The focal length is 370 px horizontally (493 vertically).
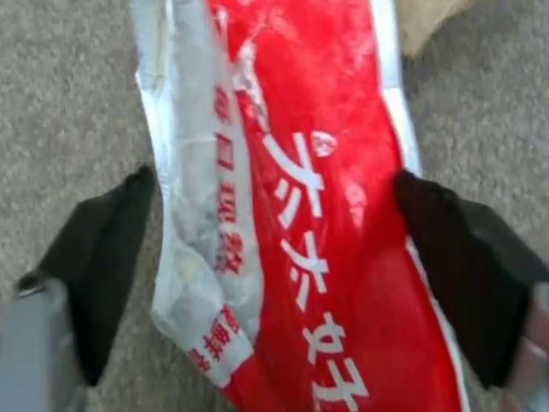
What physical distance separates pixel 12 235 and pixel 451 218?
153 mm

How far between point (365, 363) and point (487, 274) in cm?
4.3

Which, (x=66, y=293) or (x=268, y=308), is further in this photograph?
(x=268, y=308)

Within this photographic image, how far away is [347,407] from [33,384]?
89mm

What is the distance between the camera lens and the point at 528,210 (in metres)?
0.157

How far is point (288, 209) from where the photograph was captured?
0.388ft

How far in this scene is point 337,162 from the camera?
11.9cm

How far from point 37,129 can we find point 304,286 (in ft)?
0.401

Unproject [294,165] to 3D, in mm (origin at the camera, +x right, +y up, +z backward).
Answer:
(6, 10, -119)

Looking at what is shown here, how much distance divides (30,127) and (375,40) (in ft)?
0.463

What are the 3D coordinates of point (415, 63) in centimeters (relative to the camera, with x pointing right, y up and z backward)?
(6.4, 4.9, -17.0)

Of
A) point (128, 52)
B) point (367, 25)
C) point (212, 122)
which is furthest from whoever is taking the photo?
point (128, 52)

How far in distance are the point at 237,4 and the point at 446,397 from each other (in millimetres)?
115

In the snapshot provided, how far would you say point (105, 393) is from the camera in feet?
0.407

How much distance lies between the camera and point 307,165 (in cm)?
11.9

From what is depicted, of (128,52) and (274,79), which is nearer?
(274,79)

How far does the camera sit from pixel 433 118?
0.165 m

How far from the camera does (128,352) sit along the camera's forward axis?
129mm

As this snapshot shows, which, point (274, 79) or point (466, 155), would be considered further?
point (466, 155)

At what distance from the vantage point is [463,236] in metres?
0.095

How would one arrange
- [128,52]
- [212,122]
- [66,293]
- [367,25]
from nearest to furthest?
[66,293] → [212,122] → [367,25] → [128,52]

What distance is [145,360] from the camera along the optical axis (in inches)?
5.07

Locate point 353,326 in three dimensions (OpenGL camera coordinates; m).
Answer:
(0.024, -0.028, -0.117)
